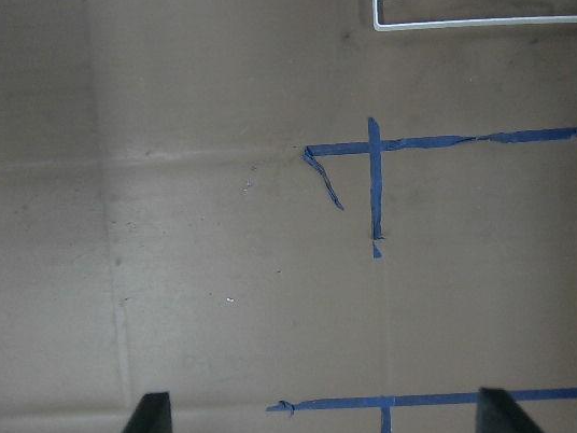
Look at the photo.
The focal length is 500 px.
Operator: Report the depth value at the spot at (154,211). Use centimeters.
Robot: 46.7 cm
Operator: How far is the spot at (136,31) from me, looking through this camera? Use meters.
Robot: 0.453 m
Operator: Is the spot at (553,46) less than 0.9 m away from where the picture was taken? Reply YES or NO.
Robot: YES
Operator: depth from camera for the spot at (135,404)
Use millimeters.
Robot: 484 mm
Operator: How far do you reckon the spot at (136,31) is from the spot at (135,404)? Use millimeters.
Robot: 352 mm
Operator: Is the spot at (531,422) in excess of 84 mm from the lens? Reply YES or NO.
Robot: YES
